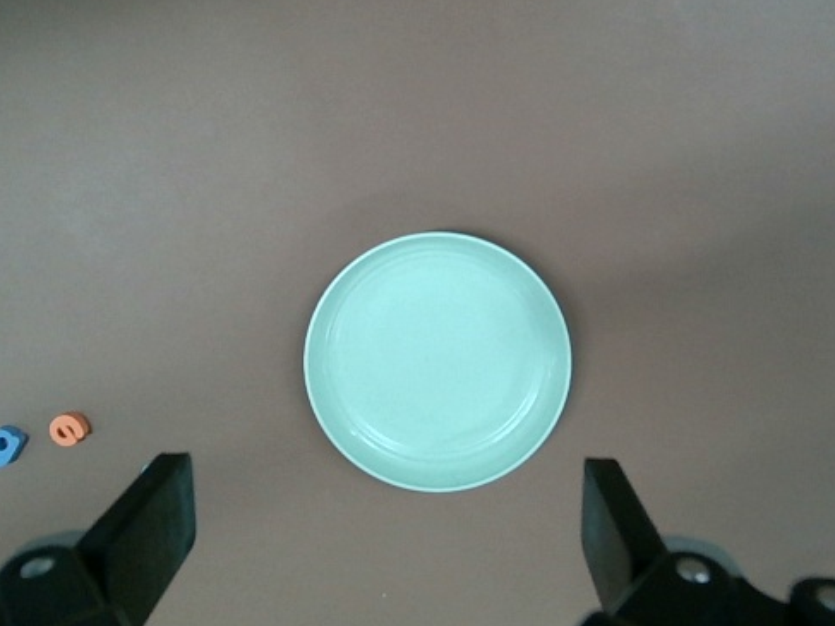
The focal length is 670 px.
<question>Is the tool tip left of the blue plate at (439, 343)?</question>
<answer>Yep</answer>
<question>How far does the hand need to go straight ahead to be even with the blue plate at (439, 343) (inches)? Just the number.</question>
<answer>13.5</answer>
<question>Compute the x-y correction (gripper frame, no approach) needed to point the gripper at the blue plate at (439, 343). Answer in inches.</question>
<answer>right 0.6; down 2.6</answer>
